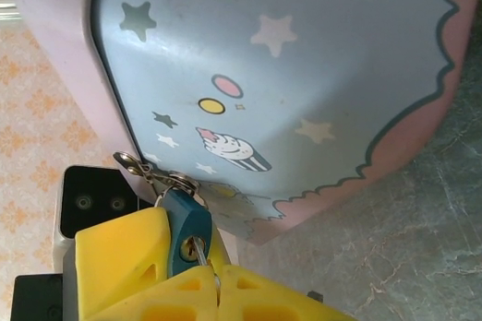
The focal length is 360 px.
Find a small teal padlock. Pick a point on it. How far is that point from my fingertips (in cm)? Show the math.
Where the fingertips would meet: pixel (222, 283), depth ≈ 9.3 cm
Small teal padlock: pixel (189, 218), depth ≈ 10.7 cm
Forward = object depth - fingertip depth = 10.7 - 9.3 = 1.4 cm
Right of the fingertips ≈ -1.0 cm
Down from the fingertips ≈ -1.4 cm
Total distance = √(forward² + right² + down²) = √(1.4² + (-1.0)² + (-1.4)²) = 2.2 cm
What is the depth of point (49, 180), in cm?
68.7
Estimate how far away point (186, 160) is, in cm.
10.9
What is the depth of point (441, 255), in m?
0.152
